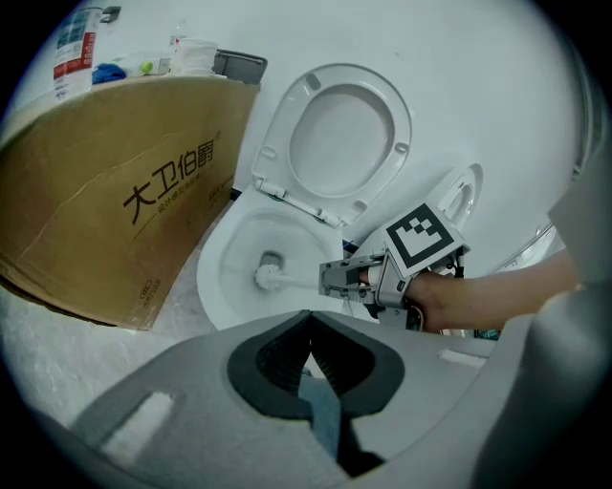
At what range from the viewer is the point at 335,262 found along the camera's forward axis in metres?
0.240

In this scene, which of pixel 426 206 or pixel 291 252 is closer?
pixel 426 206

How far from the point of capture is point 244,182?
0.736m

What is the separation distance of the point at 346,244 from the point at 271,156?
809 millimetres

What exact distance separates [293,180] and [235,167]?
482 millimetres

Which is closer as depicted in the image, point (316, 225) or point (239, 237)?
point (239, 237)

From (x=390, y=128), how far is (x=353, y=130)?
0.095 m

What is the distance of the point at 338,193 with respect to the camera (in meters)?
0.406

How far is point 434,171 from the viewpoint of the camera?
563mm

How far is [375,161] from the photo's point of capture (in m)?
0.337

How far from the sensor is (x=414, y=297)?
122 mm

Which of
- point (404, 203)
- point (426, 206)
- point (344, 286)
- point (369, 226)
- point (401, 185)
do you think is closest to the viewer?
point (426, 206)

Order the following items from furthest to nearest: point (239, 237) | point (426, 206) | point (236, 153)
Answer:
point (236, 153) > point (239, 237) > point (426, 206)

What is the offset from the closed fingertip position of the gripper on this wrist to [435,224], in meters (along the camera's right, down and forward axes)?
(0.114, -0.071, 0.001)

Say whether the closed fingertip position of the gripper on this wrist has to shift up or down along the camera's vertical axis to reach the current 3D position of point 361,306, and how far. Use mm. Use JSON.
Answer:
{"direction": "down", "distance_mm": 304}

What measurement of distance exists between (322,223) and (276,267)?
0.210 metres

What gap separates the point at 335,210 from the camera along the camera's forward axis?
1.454 ft

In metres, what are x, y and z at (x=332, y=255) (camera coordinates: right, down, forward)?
(0.073, 0.036, 0.432)

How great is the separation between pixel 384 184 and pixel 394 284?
341mm

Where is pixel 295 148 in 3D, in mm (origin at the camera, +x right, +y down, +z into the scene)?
(-33, -242, 328)

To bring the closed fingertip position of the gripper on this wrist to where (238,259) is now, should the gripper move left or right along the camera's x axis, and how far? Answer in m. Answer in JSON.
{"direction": "left", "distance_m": 0.208}

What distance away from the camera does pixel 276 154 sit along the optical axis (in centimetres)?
33.1

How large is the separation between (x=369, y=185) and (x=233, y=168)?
65.4 cm

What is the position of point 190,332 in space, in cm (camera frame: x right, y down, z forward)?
(-44.8, 34.3, 40.9)

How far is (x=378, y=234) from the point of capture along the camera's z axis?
78.6 cm

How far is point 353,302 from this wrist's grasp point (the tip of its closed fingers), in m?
0.804

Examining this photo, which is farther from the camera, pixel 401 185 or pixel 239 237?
pixel 401 185
